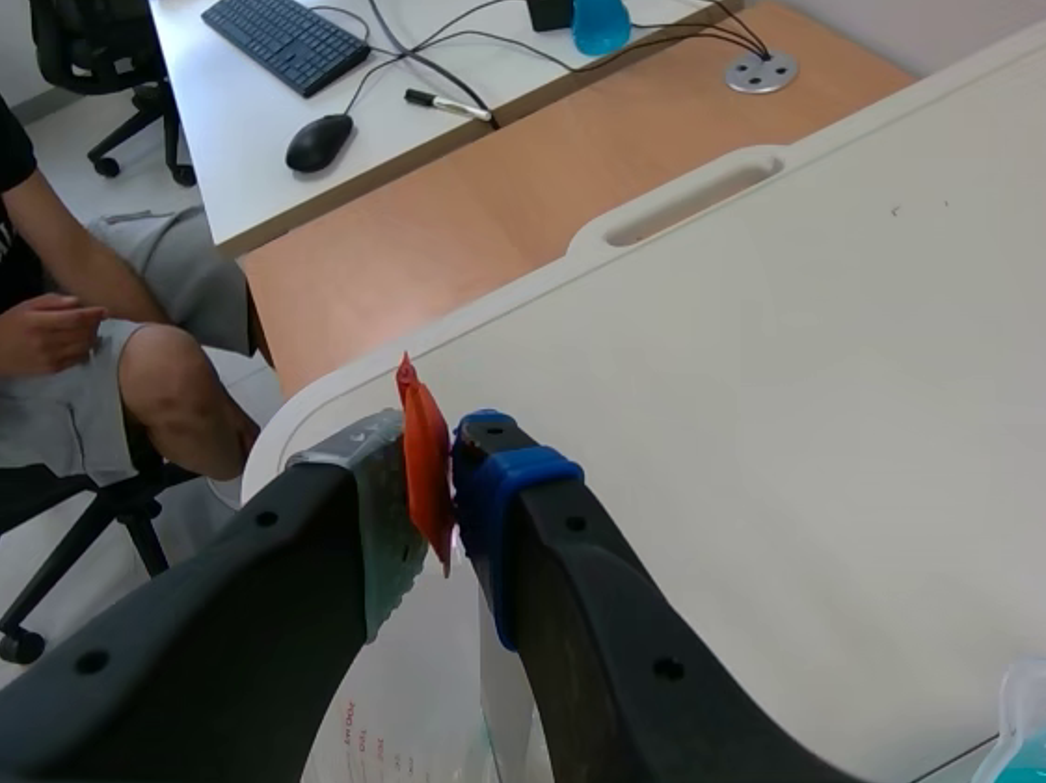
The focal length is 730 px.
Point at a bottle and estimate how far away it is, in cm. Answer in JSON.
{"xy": [600, 12], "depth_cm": 80.9}
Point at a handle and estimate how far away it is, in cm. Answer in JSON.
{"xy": [749, 166], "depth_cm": 39.1}
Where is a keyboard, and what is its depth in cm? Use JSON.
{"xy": [309, 53], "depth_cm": 96.8}
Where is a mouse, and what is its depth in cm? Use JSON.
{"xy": [319, 142], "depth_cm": 83.1}
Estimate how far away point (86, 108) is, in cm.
262.7
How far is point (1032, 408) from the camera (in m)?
0.271
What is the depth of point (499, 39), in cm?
89.4
